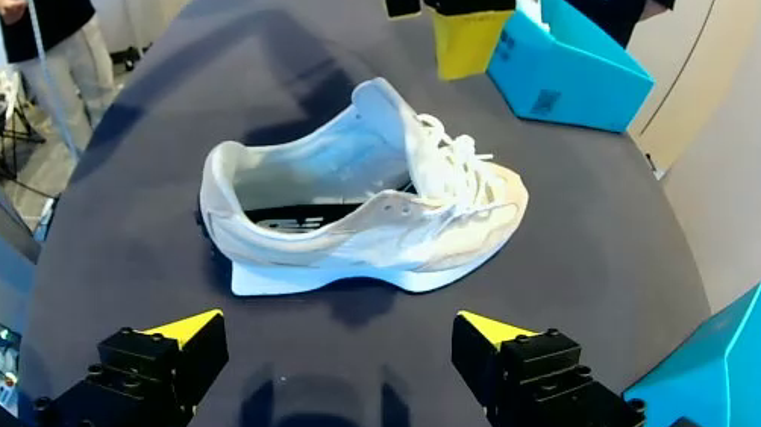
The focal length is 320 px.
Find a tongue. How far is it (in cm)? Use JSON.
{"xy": [382, 108], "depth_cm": 21.1}
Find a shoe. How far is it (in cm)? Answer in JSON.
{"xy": [391, 200], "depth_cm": 18.6}
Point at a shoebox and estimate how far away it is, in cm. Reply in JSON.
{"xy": [564, 71], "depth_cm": 34.7}
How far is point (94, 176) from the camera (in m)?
0.319
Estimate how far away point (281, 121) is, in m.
0.381
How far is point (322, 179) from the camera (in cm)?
26.1
